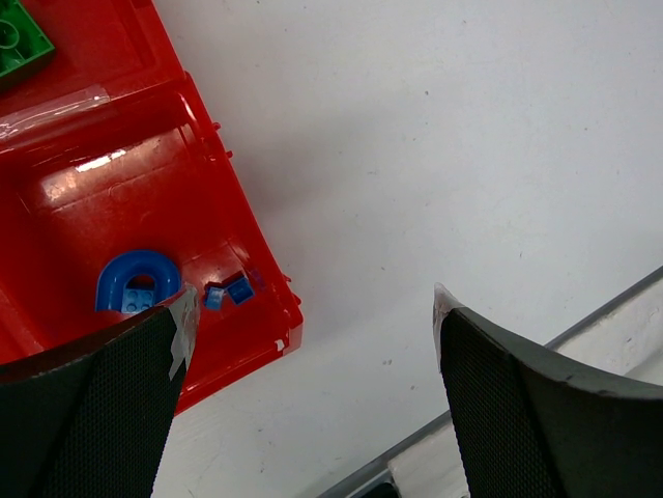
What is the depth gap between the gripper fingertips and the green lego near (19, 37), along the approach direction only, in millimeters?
125
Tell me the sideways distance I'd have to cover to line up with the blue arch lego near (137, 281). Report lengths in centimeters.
11.5 to the left
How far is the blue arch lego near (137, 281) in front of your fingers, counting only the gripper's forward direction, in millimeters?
63
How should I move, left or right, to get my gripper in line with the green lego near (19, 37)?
left
